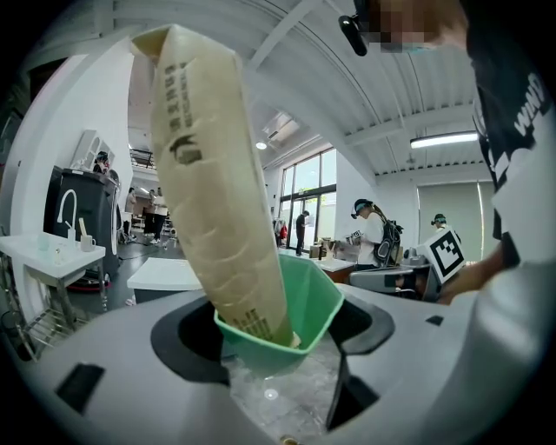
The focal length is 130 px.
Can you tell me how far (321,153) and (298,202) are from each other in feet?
8.017

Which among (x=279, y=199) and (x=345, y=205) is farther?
(x=279, y=199)

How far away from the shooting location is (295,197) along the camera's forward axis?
238.98 inches

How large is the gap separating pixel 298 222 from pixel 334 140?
3320 millimetres

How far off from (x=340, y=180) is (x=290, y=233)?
319.7cm

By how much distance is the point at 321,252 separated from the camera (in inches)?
61.84

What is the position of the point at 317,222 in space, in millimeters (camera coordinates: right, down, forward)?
(1581, 4, 5097)

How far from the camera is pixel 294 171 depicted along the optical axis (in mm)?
6395

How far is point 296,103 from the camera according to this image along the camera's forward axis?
1.308m

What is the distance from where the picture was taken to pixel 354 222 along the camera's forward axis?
358.5 centimetres

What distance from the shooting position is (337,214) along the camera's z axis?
4.056 meters

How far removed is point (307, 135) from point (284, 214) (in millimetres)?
3772

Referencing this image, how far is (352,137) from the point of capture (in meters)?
1.854

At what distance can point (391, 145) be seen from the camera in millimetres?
1820

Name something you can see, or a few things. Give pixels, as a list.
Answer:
- tall beige tube (217,188)

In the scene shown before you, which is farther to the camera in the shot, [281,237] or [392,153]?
[281,237]

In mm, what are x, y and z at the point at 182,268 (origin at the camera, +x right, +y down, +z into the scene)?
(-559, 278, 651)

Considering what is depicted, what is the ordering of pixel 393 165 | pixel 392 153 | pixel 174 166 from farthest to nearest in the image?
1. pixel 393 165
2. pixel 392 153
3. pixel 174 166
